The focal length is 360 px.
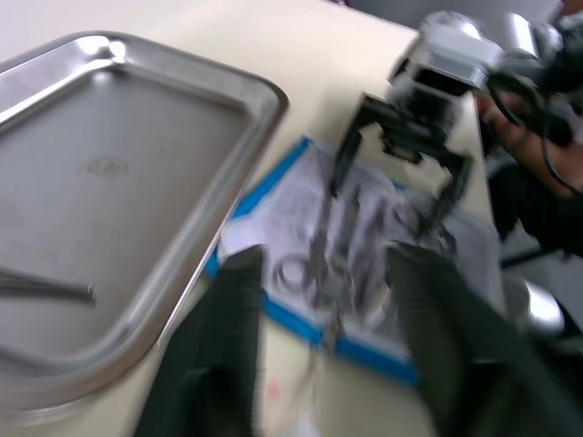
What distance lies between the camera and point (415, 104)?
277mm

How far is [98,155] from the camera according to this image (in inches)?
10.73

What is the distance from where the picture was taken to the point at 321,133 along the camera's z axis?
13.64 inches

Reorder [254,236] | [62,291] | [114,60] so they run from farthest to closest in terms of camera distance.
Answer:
[114,60] > [254,236] > [62,291]

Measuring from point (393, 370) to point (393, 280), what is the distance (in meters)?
0.119

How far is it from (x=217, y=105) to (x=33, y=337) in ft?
0.820

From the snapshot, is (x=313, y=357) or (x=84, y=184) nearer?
(x=313, y=357)

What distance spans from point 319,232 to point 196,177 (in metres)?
0.103

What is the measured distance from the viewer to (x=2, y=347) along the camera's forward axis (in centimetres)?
16.8

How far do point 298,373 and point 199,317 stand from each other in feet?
0.444

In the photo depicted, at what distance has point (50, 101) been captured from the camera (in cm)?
30.6

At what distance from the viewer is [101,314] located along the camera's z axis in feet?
0.610

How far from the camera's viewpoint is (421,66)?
23.1 cm

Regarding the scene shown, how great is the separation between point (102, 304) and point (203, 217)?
0.269 ft

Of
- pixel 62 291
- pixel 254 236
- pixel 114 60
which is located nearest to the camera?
pixel 62 291

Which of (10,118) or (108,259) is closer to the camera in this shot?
(108,259)

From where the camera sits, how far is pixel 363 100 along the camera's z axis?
0.960ft

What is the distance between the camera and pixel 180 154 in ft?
0.947

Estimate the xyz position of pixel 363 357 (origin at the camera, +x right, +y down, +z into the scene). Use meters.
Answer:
(0.038, 0.074, 0.190)

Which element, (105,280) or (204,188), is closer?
(105,280)

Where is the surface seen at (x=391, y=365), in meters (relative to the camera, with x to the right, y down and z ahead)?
(0.052, 0.078, 0.188)

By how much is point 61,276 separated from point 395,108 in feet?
0.852

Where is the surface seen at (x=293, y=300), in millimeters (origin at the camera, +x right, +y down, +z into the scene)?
(1, 47, 203)
